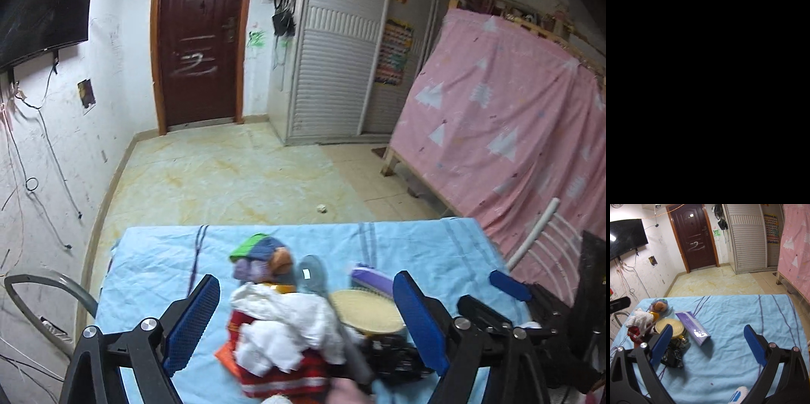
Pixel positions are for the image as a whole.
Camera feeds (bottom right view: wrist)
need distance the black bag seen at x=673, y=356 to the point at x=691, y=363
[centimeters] 3.7 cm
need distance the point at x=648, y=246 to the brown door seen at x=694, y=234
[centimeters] 114.7 cm
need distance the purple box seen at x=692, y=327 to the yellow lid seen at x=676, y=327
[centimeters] 3.8 cm
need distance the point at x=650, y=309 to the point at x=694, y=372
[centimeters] 21.0 cm
